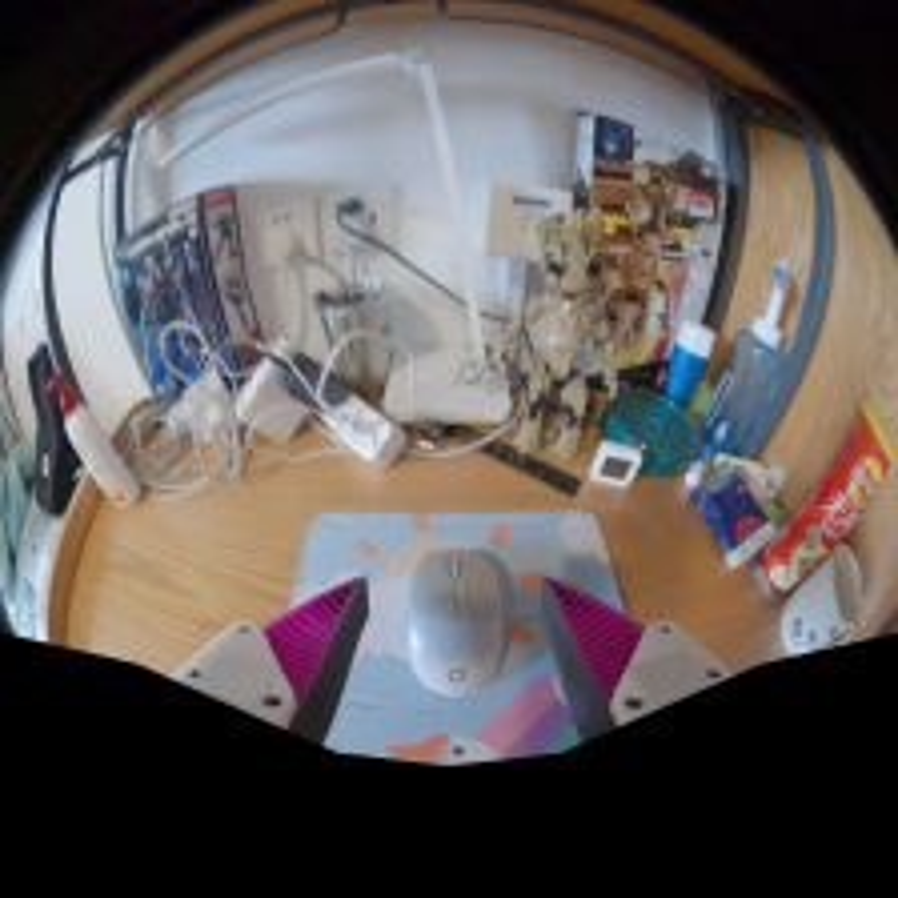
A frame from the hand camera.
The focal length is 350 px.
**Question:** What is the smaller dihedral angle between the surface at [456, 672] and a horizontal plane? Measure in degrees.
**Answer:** 47°

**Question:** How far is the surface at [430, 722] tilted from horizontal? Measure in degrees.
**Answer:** 0°

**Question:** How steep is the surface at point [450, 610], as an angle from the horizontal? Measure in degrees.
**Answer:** 5°

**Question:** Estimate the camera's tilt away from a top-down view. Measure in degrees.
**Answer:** 45°

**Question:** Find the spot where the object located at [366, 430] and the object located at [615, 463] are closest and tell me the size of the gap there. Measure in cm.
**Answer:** 18.2 centimetres

